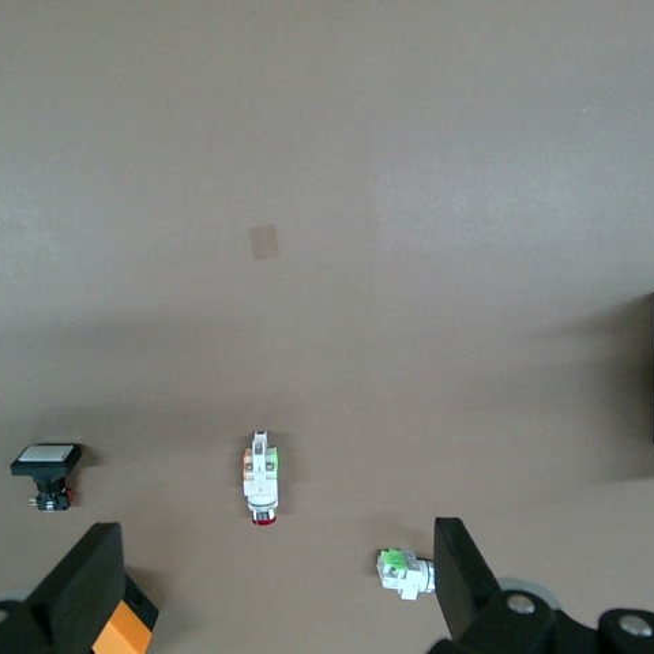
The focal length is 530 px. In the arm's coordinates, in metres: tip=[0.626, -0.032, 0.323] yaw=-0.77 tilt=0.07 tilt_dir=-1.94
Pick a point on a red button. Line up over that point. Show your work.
Red button: pixel (263, 480)
Spot straight below the gripper: (293, 345)
Gap right in the image ≈ -0.030 m
Gap up in the image ≈ -0.116 m
Image right, in the arm's axes = (cos(yaw), sin(yaw)) = (cos(-0.77), sin(-0.77)) = (0.718, -0.696)
Image up, in the arm's axes = (-sin(yaw), cos(yaw)) = (0.696, 0.718)
Move = gap right × image right + gap up × image up = -0.030 × (0.718, -0.696) + (-0.116) × (0.696, 0.718) = (-0.102, -0.062) m
New position = tip + move = (0.626, -0.032) + (-0.102, -0.062) = (0.524, -0.094) m
Length of the move = √((-0.102)² + (-0.062)²) = 0.119 m
Lined up before moving (within 0.02 m)? 0.119 ≥ 0.02, so no
